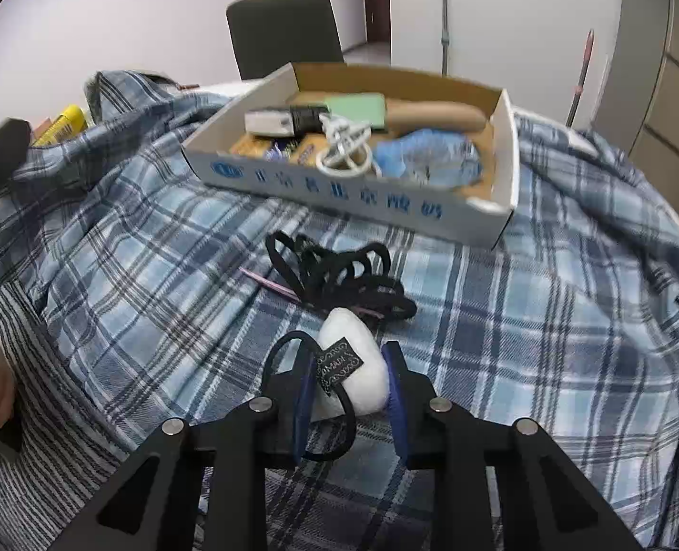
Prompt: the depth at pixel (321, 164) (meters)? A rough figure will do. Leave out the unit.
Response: 0.15

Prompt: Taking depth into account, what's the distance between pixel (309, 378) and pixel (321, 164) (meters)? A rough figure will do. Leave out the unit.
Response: 0.11

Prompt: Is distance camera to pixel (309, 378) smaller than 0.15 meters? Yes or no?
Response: yes

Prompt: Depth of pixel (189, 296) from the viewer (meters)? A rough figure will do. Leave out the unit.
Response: 0.15

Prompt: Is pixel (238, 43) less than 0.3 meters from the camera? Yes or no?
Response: no

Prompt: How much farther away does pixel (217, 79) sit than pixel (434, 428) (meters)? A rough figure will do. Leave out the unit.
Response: 1.53

